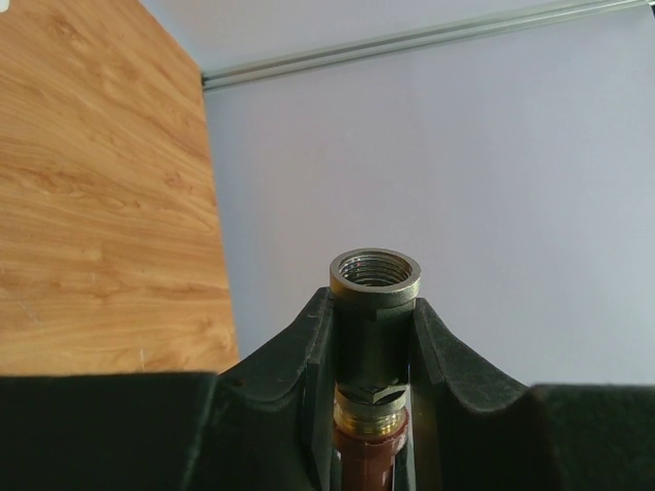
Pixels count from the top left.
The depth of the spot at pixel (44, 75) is 48.2 cm.
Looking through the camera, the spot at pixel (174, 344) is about 62.6 cm away.
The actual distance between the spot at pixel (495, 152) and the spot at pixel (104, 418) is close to 91.4 cm.
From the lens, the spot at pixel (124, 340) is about 52.1 cm away.
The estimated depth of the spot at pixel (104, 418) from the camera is 3.4 cm.
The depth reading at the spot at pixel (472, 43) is 88.2 cm.
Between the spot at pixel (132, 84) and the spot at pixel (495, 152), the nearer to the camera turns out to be the spot at pixel (132, 84).
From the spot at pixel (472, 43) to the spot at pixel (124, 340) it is 82.4 cm.
